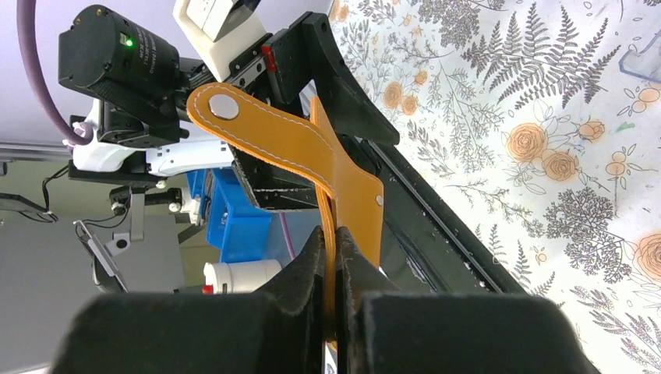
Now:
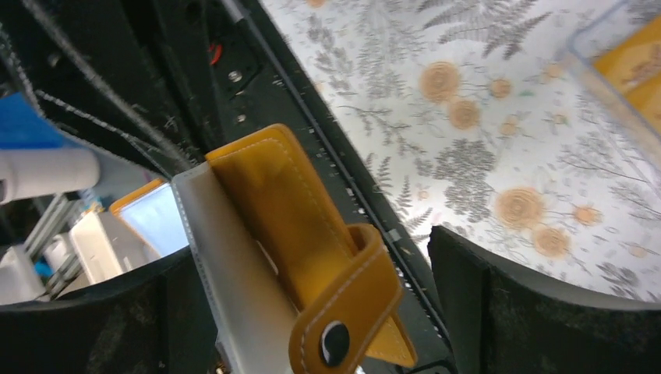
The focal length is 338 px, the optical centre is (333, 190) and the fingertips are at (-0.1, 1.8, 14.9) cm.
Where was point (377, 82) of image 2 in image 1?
[470, 158]
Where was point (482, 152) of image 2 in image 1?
[594, 199]
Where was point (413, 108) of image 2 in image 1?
[507, 173]
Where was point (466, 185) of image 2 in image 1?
[587, 239]
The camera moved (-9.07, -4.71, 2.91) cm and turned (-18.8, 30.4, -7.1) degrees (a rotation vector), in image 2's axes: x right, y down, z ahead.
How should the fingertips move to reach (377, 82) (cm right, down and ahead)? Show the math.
In image 1: (470, 158)
Lens distortion: small
Without the rotation = (470, 158) rotated by (18.8, -30.4, 7.1) degrees = (296, 49)
Disparity in x = 296 − 377 = -81 px
Pixels from centre = 296 − 333 = -37 px
Depth = (focal length × move right − pixels from centre × move ahead) ÷ disparity = (338 × (-9.07) − (-37) × 2.91) ÷ (-81) = (-3065.66 − (-107.67)) ÷ (-81) = -2957.99 ÷ (-81) = 36.5 cm
Right of the camera = (x − centre x) × depth ÷ focal length = (377 − 333) × 36.5 ÷ 338 = 4.8 cm
Down from the camera = (y − centre y) × depth ÷ focal length = (82 − 190) × 36.5 ÷ 338 = -11.7 cm
Offset = (right, down, depth) − fingertips = (4.8, -11.7, 36.5) − (-0.1, 1.8, 14.9) = (4.9, -13.5, 21.6) cm
Between the fingers? no
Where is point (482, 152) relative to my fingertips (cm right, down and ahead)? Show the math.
In image 1: (594, 199)
Lens distortion: small
Without the rotation = (594, 199) rotated by (18.8, -30.4, 7.1) degrees = (383, 110)
Disparity in x = 383 − 482 = -99 px
Pixels from centre = 383 − 333 = 50 px
Depth = (focal length × move right − pixels from centre × move ahead) ÷ disparity = (338 × (-9.07) − 50 × 2.91) ÷ (-99) = (-3065.66 − 145.5) ÷ (-99) = -3211.16 ÷ (-99) = 32.4 cm
Right of the camera = (x − centre x) × depth ÷ focal length = (482 − 333) × 32.4 ÷ 338 = 14.3 cm
Down from the camera = (y − centre y) × depth ÷ focal length = (152 − 190) × 32.4 ÷ 338 = -3.6 cm
Offset = (right, down, depth) − fingertips = (14.3, -3.6, 32.4) − (-0.1, 1.8, 14.9) = (14.4, -5.4, 17.5) cm
Between the fingers? no
